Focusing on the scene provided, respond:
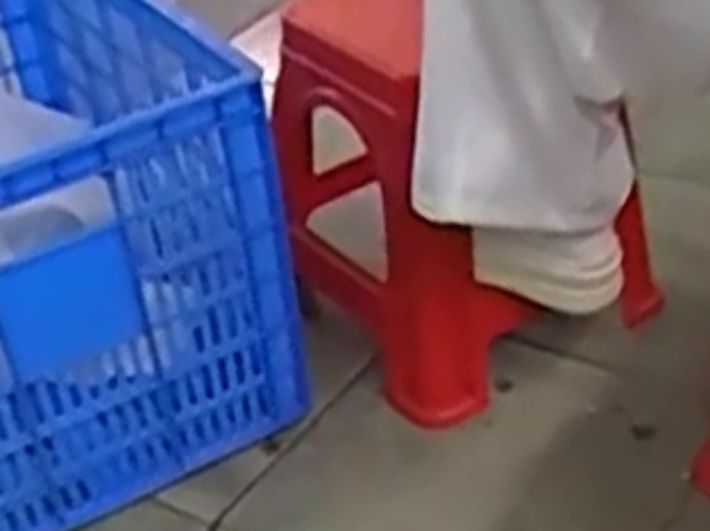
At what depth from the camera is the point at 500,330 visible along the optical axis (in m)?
1.53

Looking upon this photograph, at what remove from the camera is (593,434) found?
4.880ft

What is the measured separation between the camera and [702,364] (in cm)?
150.6

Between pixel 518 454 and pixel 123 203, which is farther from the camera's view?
pixel 518 454

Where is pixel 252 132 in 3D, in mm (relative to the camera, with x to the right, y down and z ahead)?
(-97, -125, 1364)

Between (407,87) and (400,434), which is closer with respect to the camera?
(407,87)

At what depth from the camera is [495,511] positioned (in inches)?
57.64

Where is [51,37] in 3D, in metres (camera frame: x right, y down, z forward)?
(-0.369, -0.276, 1.761)

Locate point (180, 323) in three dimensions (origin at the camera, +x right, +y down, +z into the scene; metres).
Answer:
(-0.174, 0.058, 1.421)

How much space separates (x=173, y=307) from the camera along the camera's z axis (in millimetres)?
1414

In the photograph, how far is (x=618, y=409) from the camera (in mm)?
1503

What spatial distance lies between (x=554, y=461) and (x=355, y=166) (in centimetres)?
37.3

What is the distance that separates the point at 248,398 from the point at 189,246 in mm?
188

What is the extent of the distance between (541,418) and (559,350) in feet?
0.26

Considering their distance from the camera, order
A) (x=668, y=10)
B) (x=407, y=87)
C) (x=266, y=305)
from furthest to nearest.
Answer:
(x=266, y=305), (x=407, y=87), (x=668, y=10)

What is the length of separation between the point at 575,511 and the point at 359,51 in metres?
0.50

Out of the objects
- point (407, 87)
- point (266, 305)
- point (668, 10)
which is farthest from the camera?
point (266, 305)

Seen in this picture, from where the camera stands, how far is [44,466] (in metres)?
1.38

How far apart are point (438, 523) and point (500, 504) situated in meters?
0.07

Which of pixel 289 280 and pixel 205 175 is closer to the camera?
pixel 205 175

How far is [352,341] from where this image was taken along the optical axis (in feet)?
5.06

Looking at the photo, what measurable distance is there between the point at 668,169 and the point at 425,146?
1.326 ft

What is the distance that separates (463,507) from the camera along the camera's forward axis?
146.5 centimetres
